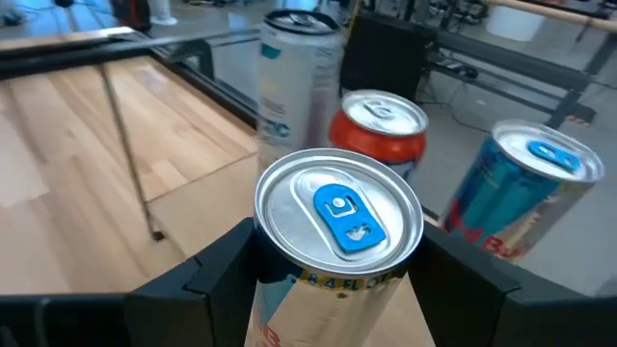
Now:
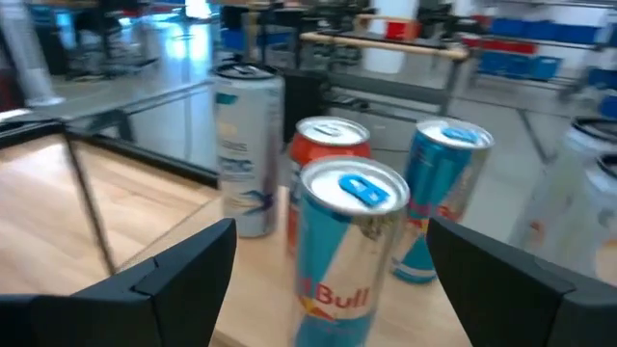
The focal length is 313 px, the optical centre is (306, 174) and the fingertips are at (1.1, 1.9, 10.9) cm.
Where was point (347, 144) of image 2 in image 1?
[396, 133]
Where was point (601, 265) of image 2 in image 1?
out of view
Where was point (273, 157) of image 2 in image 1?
[316, 126]
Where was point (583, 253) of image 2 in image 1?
out of view
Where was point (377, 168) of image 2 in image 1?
[395, 182]
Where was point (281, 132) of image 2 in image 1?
[334, 98]
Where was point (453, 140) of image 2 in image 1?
[539, 161]
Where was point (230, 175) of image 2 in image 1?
[266, 137]
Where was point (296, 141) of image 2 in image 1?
[336, 116]
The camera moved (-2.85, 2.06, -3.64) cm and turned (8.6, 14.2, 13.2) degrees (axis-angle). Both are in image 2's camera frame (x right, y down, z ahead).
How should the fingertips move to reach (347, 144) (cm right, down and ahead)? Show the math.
Same point in image 1: (396, 133)
Lens distortion: small
Corrected for the turn = (396, 133) rotated by (-8.6, -14.2, -13.2) degrees = (310, 171)
Parallax in x = 310 − 347 = -37 px
Pixels from centre = 310 − 306 = 4 px
Depth = (focal length × move right − pixels from centre × move ahead) / parallax = (313 × (-2.85) − 4 × (-3.64)) / (-37) = (-892.05 − (-14.56)) / (-37) = -877.49 / (-37) = 23.7 cm
Right of the camera = (x − centre x) × depth / focal length = (347 − 306) × 23.7 / 313 = 3.1 cm
Down from the camera = (y − centre y) × depth / focal length = (144 − 174) × 23.7 / 313 = -2.3 cm
Offset = (right, down, depth) − fingertips = (3.1, -2.3, 23.7) − (1.1, 1.9, 10.9) = (2.0, -4.2, 12.8) cm
If I closed now, would that point be between the fingertips? no
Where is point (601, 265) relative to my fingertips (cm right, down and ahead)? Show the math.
Same point in image 1: out of view, so can't triangulate
Depth ≈ 14.2 cm
Right of the camera = (x − centre x) × depth / focal length = (601 − 306) × 14.2 / 313 = 13.4 cm
Down from the camera = (y − centre y) × depth / focal length = (265 − 174) × 14.2 / 313 = 4.1 cm
Offset = (right, down, depth) − fingertips = (13.4, 4.1, 14.2) − (1.1, 1.9, 10.9) = (12.3, 2.2, 3.3) cm
If I closed now, would that point be between the fingertips? no
